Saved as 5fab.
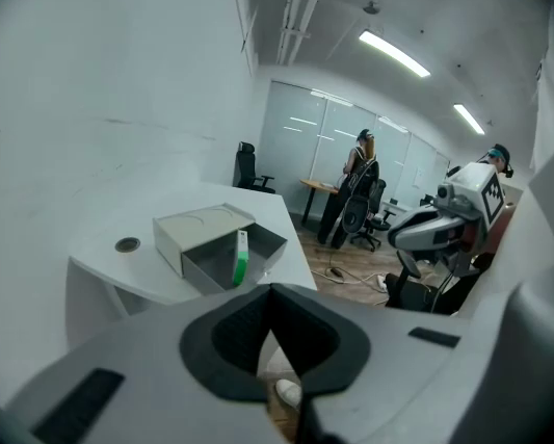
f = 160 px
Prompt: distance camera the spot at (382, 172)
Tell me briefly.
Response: About 8.9 ft.

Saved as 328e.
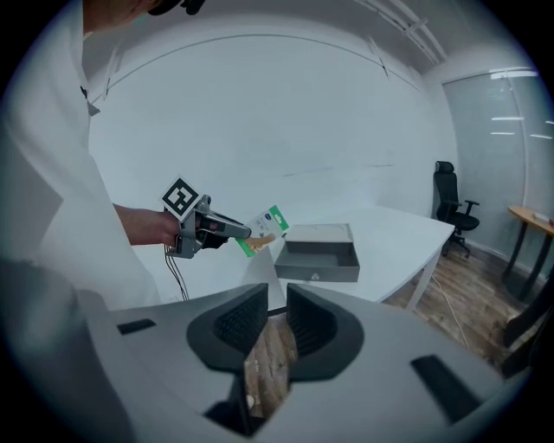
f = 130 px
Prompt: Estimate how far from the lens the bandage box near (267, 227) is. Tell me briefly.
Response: 1.0 ft or so.

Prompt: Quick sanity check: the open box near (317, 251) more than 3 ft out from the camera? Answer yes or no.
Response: No

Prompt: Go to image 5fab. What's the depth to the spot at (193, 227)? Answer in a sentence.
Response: It's 1.0 ft away.

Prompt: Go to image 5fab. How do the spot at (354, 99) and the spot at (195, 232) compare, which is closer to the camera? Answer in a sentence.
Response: That would be the spot at (195, 232).

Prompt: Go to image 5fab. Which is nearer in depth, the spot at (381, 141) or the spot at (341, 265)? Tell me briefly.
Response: the spot at (341, 265)

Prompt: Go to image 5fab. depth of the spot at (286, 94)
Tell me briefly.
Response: 6.8 ft, roughly.

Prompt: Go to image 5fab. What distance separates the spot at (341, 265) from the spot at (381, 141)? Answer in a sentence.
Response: I get 8.2 ft.

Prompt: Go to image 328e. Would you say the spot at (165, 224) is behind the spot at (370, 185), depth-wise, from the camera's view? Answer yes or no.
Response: No

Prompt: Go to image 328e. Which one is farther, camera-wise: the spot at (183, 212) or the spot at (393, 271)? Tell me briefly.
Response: Farther: the spot at (393, 271)

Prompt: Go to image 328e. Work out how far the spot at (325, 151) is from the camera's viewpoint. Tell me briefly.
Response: Approximately 2.3 ft.

